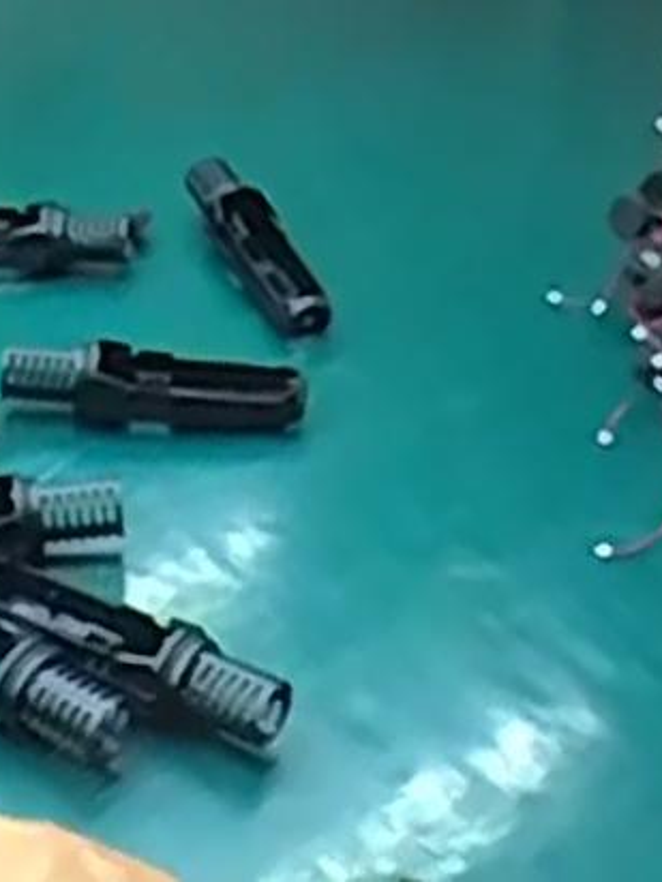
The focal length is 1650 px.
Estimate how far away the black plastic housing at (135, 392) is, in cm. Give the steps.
Endpoints: (0, 381), (308, 392)
Real size ≈ 12.4 cm
Size in pixels = √((308 - 0)² + (392 - 381)²) = 308 px
Depth = focal length × real size / size in pixels = 1650 × 12.4 / 308 = 66.4 cm
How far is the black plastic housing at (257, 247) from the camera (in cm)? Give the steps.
Endpoints: (201, 158), (312, 335)
Real size ≈ 9.5 cm
Size in pixels = √((312 - 201)² + (335 - 158)²) = 209 px
Depth = focal length × real size / size in pixels = 1650 × 9.5 / 209 = 75.0 cm
